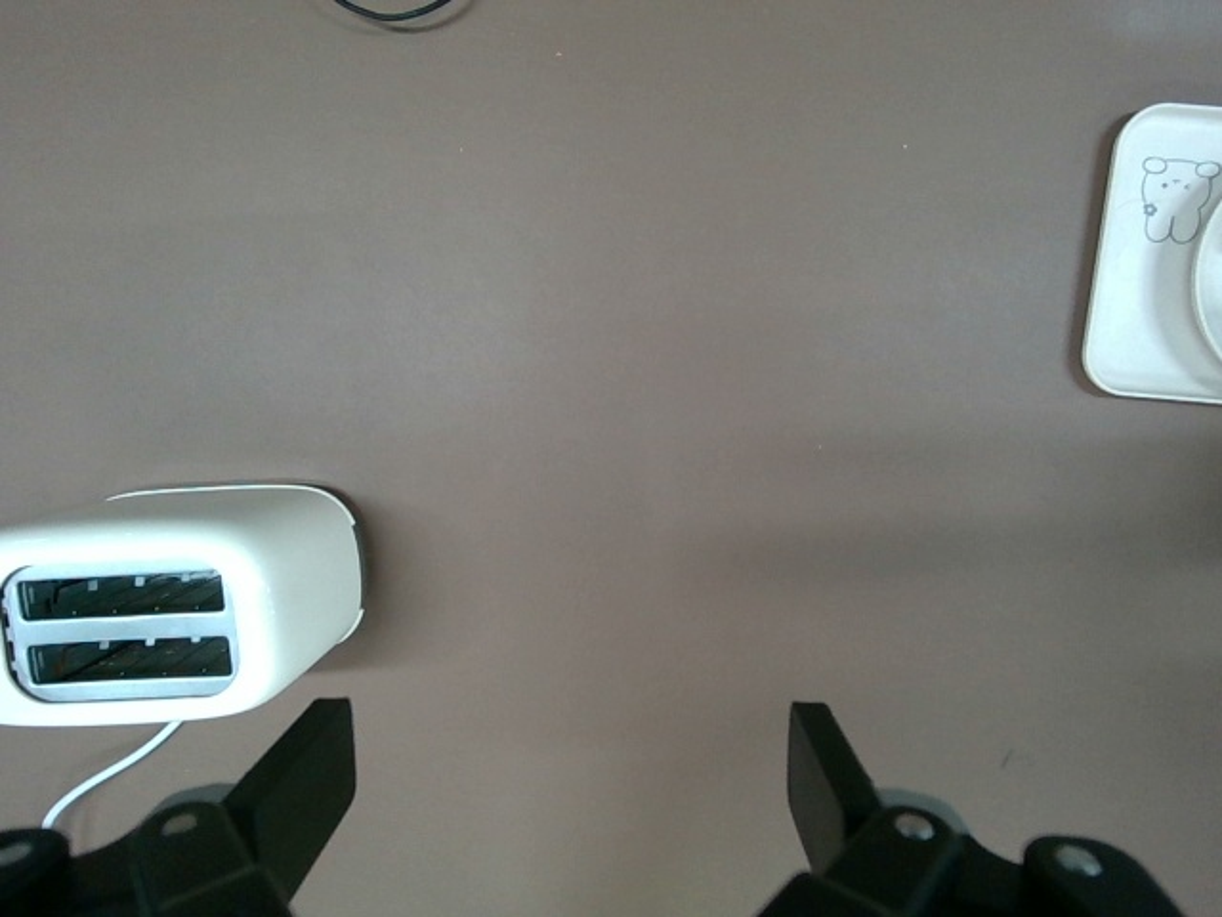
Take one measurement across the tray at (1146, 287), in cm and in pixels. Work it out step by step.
Physical span ≈ 22.3 cm
Edge pixels: (1151, 107), (1151, 398)
Span in pixels = 398 − 107 = 291 px
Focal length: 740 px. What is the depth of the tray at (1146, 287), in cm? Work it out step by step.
Depth = focal length × physical span ÷ span in pixels = 740 × 22.3 ÷ 291 = 56.7 cm
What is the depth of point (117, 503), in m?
0.564
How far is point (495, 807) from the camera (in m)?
0.633
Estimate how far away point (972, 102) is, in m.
0.566
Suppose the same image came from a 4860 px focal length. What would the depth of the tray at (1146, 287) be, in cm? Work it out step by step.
Depth = focal length × physical span ÷ span in pixels = 4860 × 22.3 ÷ 291 = 372.4 cm
